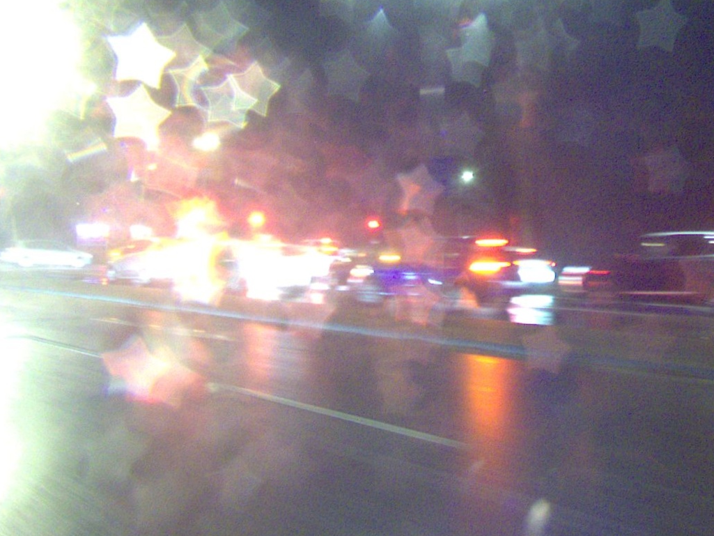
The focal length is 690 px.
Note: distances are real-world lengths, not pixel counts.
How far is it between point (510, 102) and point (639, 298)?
15206 mm

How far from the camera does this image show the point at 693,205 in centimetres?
3346

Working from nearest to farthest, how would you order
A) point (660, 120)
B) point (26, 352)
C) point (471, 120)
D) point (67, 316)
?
point (26, 352) < point (67, 316) < point (471, 120) < point (660, 120)

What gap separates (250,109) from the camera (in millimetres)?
42902

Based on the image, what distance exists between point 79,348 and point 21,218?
61106 mm

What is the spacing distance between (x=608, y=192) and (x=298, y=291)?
4588 centimetres

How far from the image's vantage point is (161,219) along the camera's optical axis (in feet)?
140

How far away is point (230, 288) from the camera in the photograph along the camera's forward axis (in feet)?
62.4

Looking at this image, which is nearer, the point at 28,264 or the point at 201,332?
the point at 201,332

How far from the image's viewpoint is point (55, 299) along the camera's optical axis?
19.3 m

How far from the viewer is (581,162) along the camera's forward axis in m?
28.7

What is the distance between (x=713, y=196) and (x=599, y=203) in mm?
21554

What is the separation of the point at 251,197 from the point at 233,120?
4.65 meters

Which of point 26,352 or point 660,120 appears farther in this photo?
point 660,120

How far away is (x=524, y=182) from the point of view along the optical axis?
93.8ft

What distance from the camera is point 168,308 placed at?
1586 cm

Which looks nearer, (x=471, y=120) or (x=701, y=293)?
(x=701, y=293)

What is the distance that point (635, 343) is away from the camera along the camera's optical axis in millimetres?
8423

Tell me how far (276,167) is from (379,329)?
111 feet

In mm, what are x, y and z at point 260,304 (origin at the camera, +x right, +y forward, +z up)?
(-1954, 15137, -730)

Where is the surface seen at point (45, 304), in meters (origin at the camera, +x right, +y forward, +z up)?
(-7.47, 18.30, -0.82)

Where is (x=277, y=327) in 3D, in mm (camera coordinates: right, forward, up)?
(-1325, 12437, -995)

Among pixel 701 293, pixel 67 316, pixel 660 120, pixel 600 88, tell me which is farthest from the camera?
pixel 660 120
